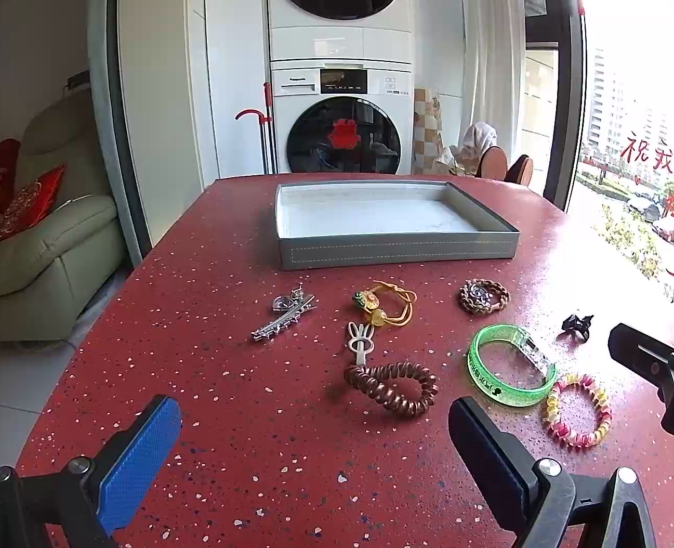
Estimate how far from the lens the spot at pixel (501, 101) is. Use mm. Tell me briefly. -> 1072 mm, roughly.
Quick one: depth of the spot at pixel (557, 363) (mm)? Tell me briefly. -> Looks like 216 mm.
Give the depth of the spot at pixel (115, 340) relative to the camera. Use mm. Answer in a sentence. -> It's roughly 236 mm from the lens.
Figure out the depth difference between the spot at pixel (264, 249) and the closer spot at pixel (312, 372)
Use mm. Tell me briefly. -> Close to 160 mm.
